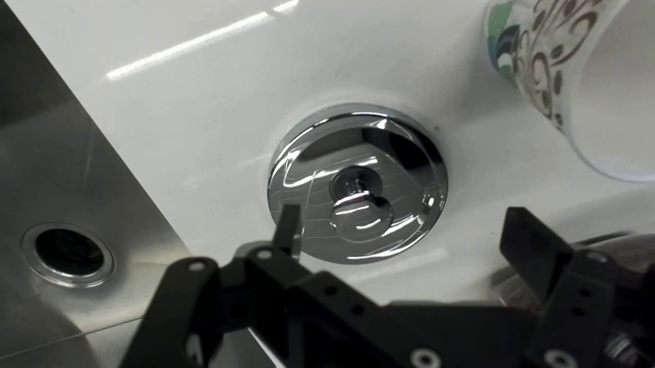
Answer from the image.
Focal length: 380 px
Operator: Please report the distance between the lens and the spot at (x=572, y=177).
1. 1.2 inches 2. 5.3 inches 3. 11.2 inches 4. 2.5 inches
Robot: 3. 11.2 inches
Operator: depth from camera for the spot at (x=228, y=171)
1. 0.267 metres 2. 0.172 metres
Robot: 1. 0.267 metres
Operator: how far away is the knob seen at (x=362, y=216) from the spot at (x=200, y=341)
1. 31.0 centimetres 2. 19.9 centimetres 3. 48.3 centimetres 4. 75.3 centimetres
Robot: 2. 19.9 centimetres
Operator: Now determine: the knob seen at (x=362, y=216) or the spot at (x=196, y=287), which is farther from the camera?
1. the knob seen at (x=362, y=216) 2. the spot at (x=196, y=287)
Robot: 1. the knob seen at (x=362, y=216)
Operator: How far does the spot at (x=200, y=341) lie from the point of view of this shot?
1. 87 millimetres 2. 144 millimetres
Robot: 1. 87 millimetres
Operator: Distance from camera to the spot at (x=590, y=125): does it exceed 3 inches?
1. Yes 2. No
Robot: 1. Yes
